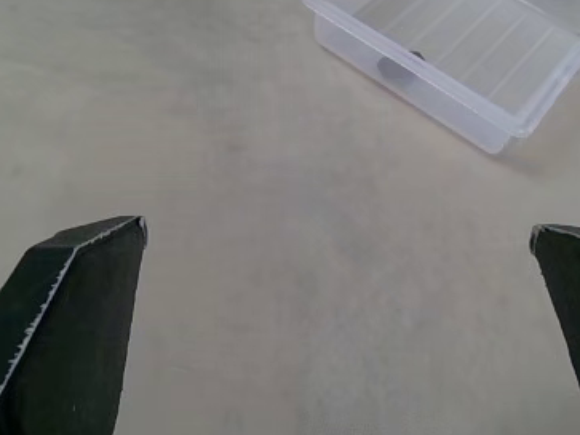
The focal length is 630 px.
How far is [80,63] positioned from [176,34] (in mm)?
42

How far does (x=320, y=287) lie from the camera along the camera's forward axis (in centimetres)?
20.9

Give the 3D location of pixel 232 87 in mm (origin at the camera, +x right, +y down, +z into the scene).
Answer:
(-23, -52, 251)

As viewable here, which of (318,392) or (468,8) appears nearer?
(318,392)

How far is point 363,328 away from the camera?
0.664 feet

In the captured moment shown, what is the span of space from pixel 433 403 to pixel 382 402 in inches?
0.61

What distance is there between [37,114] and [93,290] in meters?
0.173

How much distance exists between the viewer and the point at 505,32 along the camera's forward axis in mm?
294

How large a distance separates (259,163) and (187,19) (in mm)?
81

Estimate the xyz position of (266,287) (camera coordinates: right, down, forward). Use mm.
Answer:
(-8, 22, 206)

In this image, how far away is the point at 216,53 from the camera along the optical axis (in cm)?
25.9

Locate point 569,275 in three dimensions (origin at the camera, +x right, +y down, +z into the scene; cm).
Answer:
(4.1, 0.9, 9.4)

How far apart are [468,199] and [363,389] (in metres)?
0.085

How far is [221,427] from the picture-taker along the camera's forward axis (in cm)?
18.1

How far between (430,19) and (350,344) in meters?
0.166

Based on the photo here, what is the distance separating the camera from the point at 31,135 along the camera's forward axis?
0.226 meters

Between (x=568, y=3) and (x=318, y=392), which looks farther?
(x=568, y=3)

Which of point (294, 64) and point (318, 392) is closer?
point (318, 392)

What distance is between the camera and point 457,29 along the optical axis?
0.289 m

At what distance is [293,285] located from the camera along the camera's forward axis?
8.17 inches

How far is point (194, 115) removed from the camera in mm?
240
